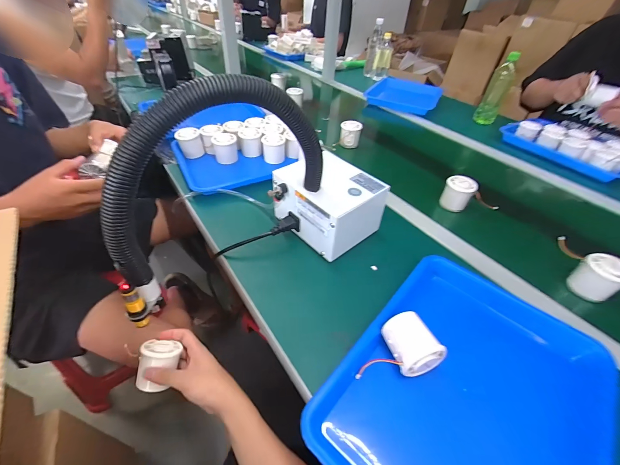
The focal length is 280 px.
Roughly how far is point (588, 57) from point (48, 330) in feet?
5.748

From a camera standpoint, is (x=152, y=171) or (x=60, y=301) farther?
(x=152, y=171)

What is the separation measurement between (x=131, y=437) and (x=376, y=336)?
0.985 m

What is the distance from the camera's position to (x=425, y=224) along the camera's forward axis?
55.5 cm

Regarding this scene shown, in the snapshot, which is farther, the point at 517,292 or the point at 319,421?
the point at 517,292

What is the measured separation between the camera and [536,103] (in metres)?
1.035

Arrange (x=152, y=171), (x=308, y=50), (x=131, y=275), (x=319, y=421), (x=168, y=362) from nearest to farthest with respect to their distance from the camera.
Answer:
(x=319, y=421)
(x=131, y=275)
(x=168, y=362)
(x=152, y=171)
(x=308, y=50)

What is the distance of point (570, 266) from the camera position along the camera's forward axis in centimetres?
47.0

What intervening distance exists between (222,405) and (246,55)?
6.815ft

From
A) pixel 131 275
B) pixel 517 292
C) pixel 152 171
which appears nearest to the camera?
pixel 131 275

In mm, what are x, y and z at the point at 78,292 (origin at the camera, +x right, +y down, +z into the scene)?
(-526, 137, 632)

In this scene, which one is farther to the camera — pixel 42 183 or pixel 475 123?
pixel 475 123

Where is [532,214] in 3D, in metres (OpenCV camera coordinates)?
(0.492, -0.040, 0.615)

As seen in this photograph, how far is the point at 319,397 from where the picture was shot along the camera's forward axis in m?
0.303

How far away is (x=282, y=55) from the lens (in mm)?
1473

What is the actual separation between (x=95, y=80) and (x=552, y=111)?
168.6cm

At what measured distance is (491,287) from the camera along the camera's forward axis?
42.3 centimetres

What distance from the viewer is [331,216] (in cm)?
41.0

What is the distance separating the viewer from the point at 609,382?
13.49 inches

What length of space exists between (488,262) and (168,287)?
106.7 centimetres

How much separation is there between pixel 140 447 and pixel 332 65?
5.191 ft

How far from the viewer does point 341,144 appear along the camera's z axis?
0.789 metres

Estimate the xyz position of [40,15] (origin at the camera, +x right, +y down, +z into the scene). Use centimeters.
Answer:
(-90.1, -72.5, 92.9)
